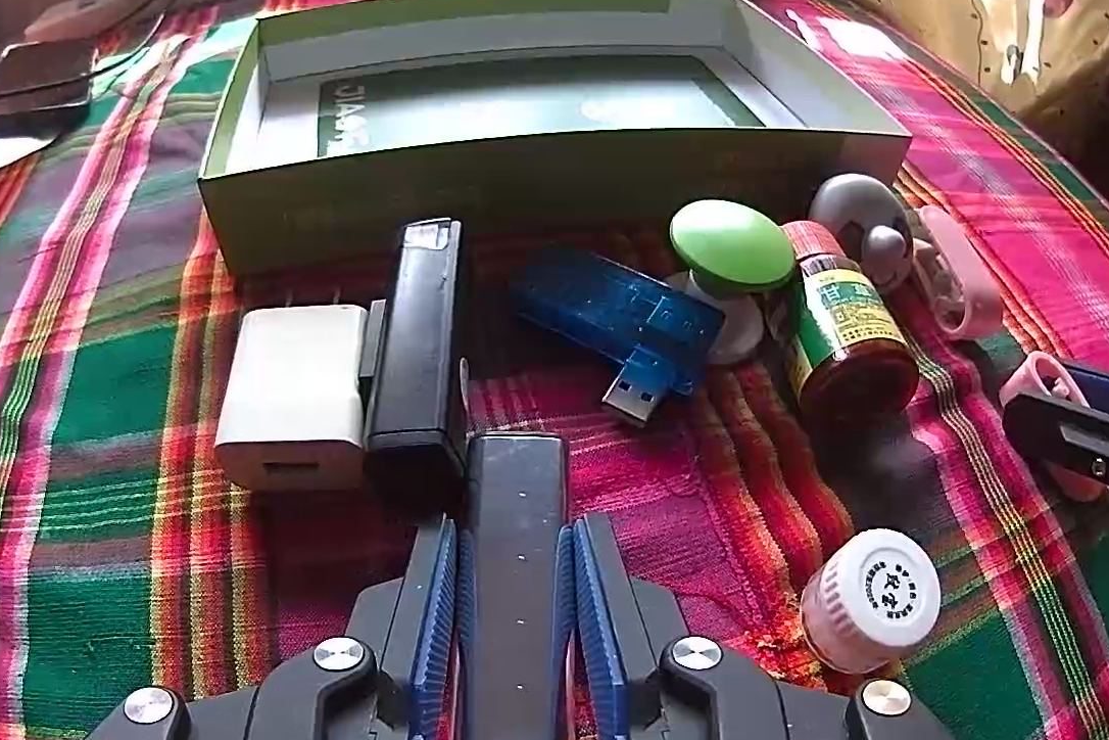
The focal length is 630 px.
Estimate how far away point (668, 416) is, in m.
0.151
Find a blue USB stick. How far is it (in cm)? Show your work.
Location: (597, 302)
Edge pixels: (510, 290), (701, 377)
Span in pixels = √((701 − 510)² + (377 − 290)²) = 210 px
Real span ≈ 5.2 cm
Distance from the camera = focal length × real span / span in pixels = 630 × 5.2 / 210 = 15.6 cm
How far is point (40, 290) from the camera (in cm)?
17.9
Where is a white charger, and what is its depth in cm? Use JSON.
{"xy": [291, 412], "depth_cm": 12.5}
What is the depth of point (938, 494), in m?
0.136
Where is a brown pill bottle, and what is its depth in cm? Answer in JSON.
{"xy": [853, 371], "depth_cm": 12.9}
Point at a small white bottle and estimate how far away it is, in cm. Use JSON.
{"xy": [869, 606], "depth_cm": 10.1}
